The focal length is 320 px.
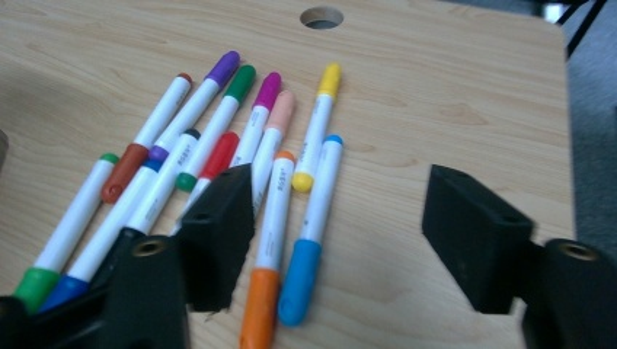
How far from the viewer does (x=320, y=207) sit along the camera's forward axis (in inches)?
8.10

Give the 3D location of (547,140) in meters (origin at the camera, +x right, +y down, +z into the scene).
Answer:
(0.190, -0.027, 0.249)

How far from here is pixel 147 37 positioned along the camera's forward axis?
0.348 metres

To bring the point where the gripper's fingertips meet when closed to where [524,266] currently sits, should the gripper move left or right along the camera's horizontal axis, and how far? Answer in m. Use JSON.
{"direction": "right", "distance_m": 0.041}

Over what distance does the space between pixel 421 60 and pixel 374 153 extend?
130 mm

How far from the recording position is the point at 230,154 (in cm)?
23.4

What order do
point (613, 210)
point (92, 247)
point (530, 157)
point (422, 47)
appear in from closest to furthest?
point (92, 247), point (530, 157), point (422, 47), point (613, 210)

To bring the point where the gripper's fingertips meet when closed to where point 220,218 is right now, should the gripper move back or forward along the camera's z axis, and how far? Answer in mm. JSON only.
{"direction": "back", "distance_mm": 40}

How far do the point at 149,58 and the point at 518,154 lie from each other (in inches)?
13.87

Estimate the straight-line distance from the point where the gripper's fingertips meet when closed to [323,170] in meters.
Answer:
0.110

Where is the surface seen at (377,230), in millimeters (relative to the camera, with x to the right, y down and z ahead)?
(46, 37, 209)

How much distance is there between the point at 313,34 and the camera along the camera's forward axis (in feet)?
1.118

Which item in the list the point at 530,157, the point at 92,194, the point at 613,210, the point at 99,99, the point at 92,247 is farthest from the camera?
the point at 613,210

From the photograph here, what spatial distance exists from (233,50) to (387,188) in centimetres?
21.9

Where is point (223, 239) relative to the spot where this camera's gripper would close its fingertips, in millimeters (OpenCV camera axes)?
(-29, 9, -38)

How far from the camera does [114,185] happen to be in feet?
0.715

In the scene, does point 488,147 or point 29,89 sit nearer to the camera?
point 488,147

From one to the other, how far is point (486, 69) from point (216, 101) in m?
0.256

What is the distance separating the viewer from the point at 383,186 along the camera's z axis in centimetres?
22.8

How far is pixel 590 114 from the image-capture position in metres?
1.231

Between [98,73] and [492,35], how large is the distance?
16.03 inches

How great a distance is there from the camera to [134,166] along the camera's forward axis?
22.9 centimetres

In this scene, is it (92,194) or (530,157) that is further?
(530,157)

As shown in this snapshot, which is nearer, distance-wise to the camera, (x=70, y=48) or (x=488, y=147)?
(x=488, y=147)

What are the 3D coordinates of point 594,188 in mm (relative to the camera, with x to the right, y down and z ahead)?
(950, 48, 1041)

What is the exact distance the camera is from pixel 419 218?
0.213 m

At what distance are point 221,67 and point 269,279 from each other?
201mm
